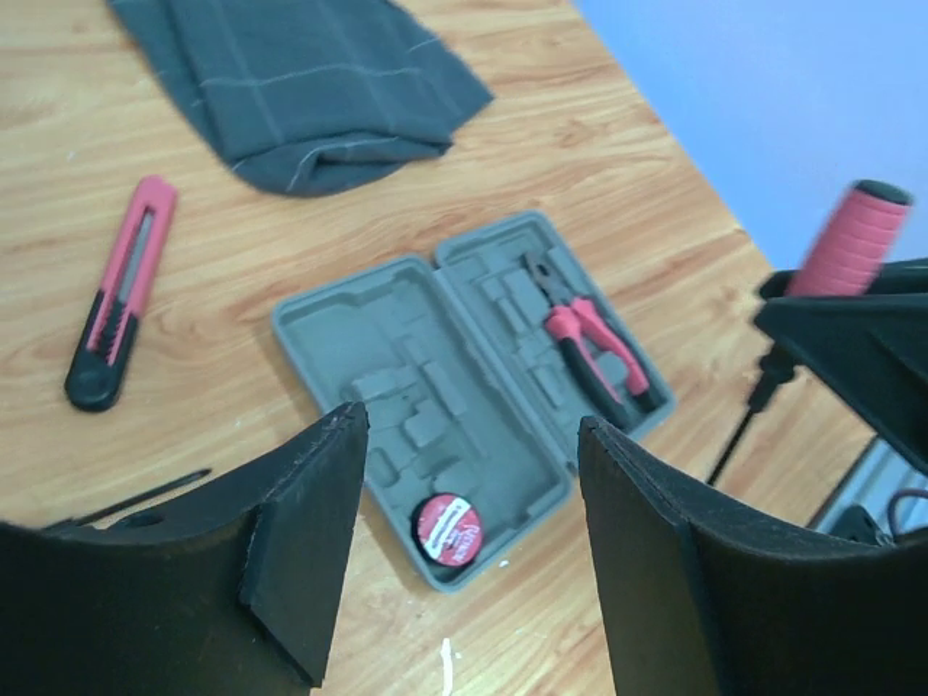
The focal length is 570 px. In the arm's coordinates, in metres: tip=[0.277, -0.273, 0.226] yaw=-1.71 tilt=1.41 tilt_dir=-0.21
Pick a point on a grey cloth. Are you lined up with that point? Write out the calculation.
Grey cloth: pixel (313, 94)
Where the gripper would land, going straight down: (322, 555)
Gap right in the image ≈ -0.063 m
Gap up in the image ≈ 0.318 m
Image right, in the arm's axes = (cos(yaw), sin(yaw)) = (cos(-1.71), sin(-1.71)) = (-0.139, -0.990)
Image up, in the arm's axes = (-sin(yaw), cos(yaw)) = (0.990, -0.139)
Move = gap right · image right + gap up · image up = -0.063 · (-0.139, -0.990) + 0.318 · (0.990, -0.139) = (0.324, 0.018) m
Target = tip + move = (0.277, -0.273) + (0.324, 0.018) = (0.601, -0.255) m
Distance to move = √(0.324² + 0.018²) = 0.324 m
Lined up (within 0.02 m)? 0.324 ≥ 0.02, so no
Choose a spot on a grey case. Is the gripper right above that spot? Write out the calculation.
Grey case: pixel (456, 369)
Where the gripper would land, going straight down: (322, 555)
Gap right in the image ≈ 0.071 m
Gap up in the image ≈ 0.131 m
Image right, in the arm's axes = (cos(yaw), sin(yaw)) = (cos(-1.71), sin(-1.71)) = (-0.139, -0.990)
Image up, in the arm's axes = (-sin(yaw), cos(yaw)) = (0.990, -0.139)
Move = gap right · image right + gap up · image up = 0.071 · (-0.139, -0.990) + 0.131 · (0.990, -0.139) = (0.120, -0.088) m
Target = tip + move = (0.277, -0.273) + (0.120, -0.088) = (0.397, -0.361) m
Distance to move = √(0.120² + (-0.088)²) = 0.149 m
Lined up (within 0.02 m)? 0.149 ≥ 0.02, so no
